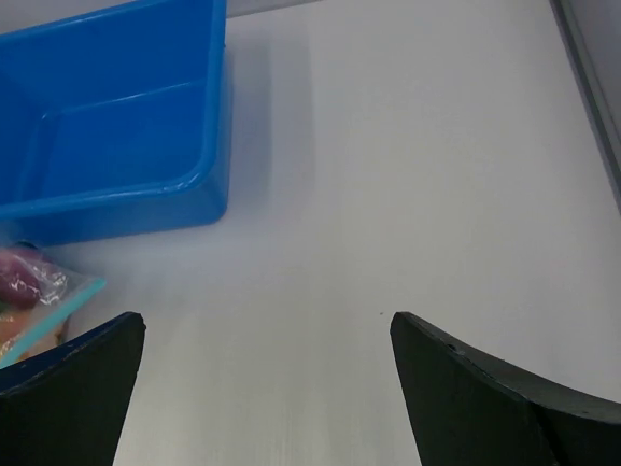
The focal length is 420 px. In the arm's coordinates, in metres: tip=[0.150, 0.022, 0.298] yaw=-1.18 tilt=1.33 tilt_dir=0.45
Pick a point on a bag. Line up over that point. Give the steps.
Bag: pixel (8, 307)
Spot straight below the gripper: (339, 411)
Error right in the picture ≈ -0.323 m
Error up in the picture ≈ 0.098 m
Picture right, in the arm's axes = (cos(yaw), sin(yaw)) = (cos(-1.18), sin(-1.18)) = (0.381, -0.925)
Picture up, in the arm's axes = (-sin(yaw), cos(yaw)) = (0.925, 0.381)
Move = error right · picture right + error up · picture up = -0.323 · (0.381, -0.925) + 0.098 · (0.925, 0.381) = (-0.032, 0.336) m
New position = tip + move = (0.150, 0.022) + (-0.032, 0.336) = (0.118, 0.358) m
Length of the move = √((-0.032)² + 0.336²) = 0.338 m
Lined up before the move (within 0.02 m)? 0.338 ≥ 0.02, so no
